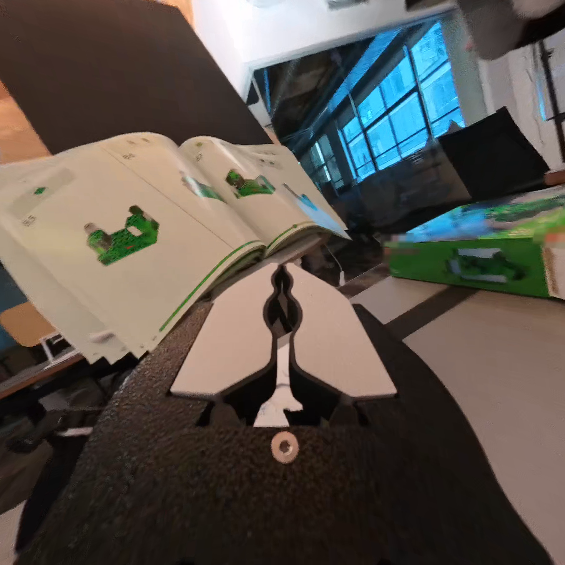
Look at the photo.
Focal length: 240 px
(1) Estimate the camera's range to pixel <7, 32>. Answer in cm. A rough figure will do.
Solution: 24cm.
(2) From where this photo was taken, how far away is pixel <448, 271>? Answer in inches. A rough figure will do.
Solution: 15in.
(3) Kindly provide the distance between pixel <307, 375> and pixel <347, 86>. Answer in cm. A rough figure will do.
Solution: 568cm.
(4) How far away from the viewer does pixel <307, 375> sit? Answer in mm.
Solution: 68mm.
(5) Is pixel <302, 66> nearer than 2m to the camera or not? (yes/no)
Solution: No.
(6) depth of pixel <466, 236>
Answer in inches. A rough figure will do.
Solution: 13in.
